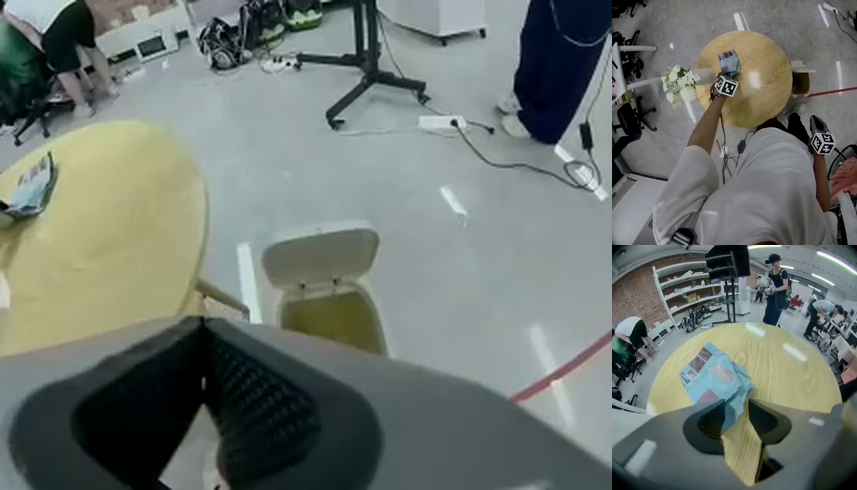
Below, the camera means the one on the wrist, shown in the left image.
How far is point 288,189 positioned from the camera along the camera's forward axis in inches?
51.30

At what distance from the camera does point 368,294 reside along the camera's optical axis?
2.048 ft

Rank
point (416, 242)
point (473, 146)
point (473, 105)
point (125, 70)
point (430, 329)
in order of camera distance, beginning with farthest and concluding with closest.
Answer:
point (125, 70) > point (473, 105) > point (473, 146) > point (416, 242) > point (430, 329)

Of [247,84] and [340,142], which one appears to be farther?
[247,84]

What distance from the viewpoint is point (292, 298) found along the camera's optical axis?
2.088 ft

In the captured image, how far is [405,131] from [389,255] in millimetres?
675

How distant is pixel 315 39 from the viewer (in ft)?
6.928

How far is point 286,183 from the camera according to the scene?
4.343ft

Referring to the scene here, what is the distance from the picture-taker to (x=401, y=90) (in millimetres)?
1611

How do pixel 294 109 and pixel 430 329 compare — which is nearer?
pixel 430 329

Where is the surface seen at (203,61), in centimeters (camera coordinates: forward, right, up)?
(213.1, -79.9, 154.5)

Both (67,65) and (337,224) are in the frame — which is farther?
(67,65)

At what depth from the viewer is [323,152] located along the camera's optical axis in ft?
4.595

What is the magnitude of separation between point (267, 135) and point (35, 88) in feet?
6.587

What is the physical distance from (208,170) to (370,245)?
1.131 meters

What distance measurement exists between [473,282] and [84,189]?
3.698 ft

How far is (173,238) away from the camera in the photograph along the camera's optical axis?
1.060ft

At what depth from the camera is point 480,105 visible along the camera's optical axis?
149.7 centimetres

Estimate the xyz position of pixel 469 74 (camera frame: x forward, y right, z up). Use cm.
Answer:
(164.9, 104.1, 93.4)

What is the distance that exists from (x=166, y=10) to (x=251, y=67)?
1478 millimetres

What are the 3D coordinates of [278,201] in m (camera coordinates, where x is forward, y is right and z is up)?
(1.270, -0.108, 0.181)

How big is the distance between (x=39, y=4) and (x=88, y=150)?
77.74 inches

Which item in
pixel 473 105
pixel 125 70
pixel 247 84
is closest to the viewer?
pixel 473 105
